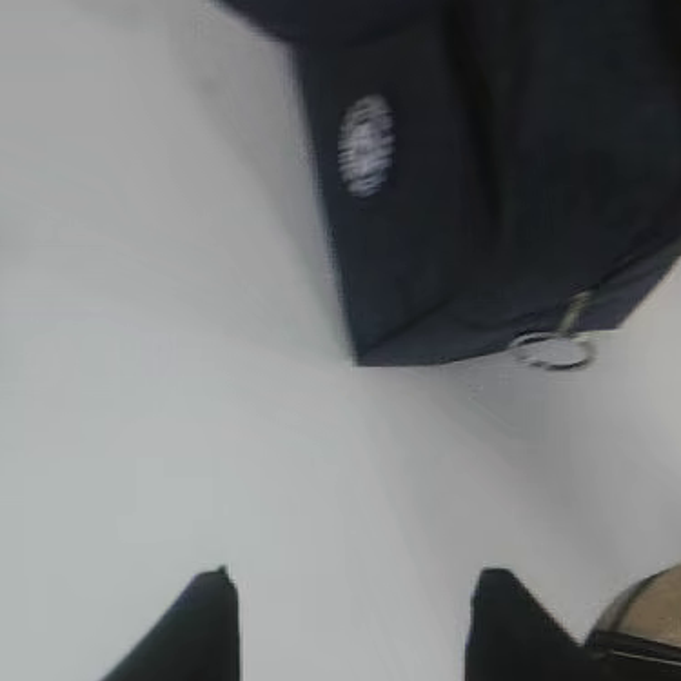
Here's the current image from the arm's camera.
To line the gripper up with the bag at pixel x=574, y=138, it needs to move 61 mm right.
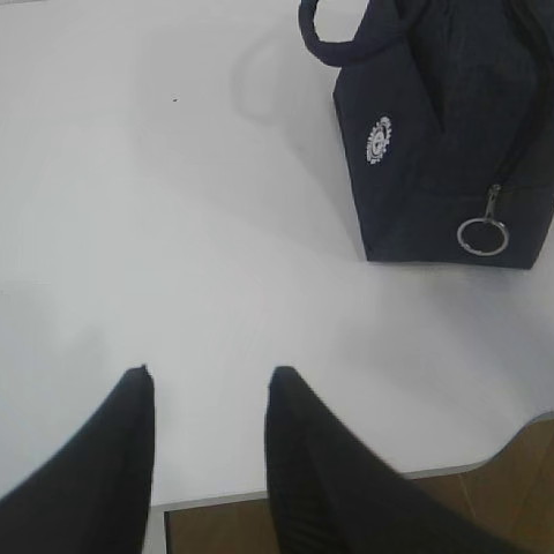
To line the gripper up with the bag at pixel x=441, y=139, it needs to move 147 mm right.
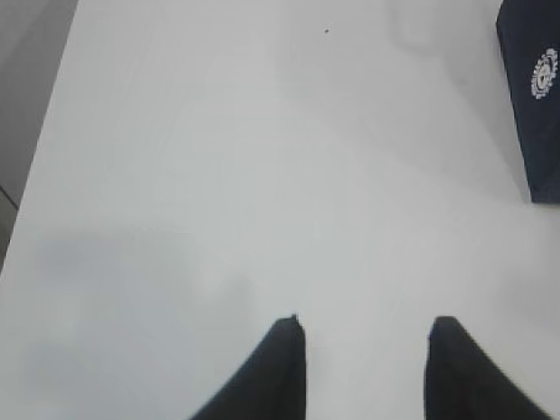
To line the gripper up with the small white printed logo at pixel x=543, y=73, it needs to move 131 mm right.
